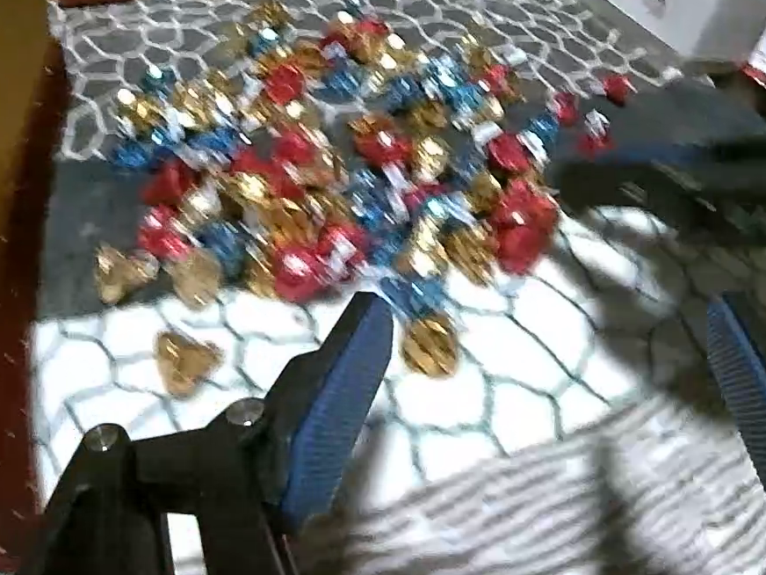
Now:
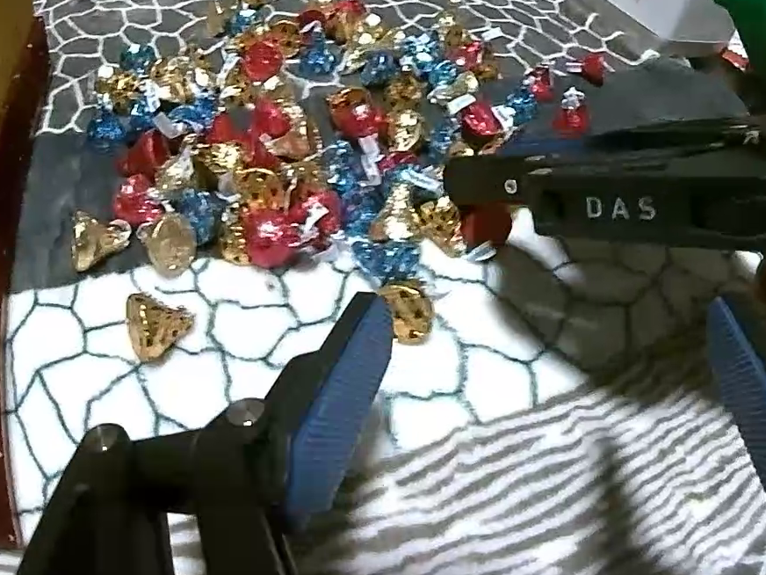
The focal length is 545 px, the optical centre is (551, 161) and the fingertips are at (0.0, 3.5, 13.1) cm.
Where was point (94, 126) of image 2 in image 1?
[117, 153]
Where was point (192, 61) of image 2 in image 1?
[214, 85]
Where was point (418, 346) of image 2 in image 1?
[445, 380]
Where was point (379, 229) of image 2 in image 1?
[405, 262]
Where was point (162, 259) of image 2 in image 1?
[189, 293]
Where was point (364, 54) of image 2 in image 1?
[387, 78]
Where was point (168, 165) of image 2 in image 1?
[191, 196]
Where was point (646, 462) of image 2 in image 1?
[665, 492]
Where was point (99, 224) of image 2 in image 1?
[125, 257]
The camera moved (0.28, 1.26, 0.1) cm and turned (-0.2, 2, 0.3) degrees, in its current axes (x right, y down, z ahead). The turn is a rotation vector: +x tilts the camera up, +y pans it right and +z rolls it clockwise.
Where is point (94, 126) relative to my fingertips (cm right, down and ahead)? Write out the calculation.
In image 1: (117, 153)
Lens distortion: too large to triangulate
Estimated depth ≈ 18.2 cm
Right of the camera ≈ -20.8 cm
Down from the camera ≈ -1.6 cm
Offset = (right, down, depth) − fingertips = (-20.8, -1.6, 18.2) − (0.0, 3.5, 13.1) = (-20.8, -5.1, 5.1) cm
Is that point where the fingertips would close? no
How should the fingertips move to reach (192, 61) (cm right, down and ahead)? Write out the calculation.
In image 1: (214, 85)
Lens distortion: too large to triangulate
Estimated depth ≈ 23.1 cm
Right of the camera ≈ -18.3 cm
Down from the camera ≈ -5.1 cm
Offset = (right, down, depth) − fingertips = (-18.3, -5.1, 23.1) − (0.0, 3.5, 13.1) = (-18.3, -8.6, 10.0) cm
Is that point where the fingertips would close? no
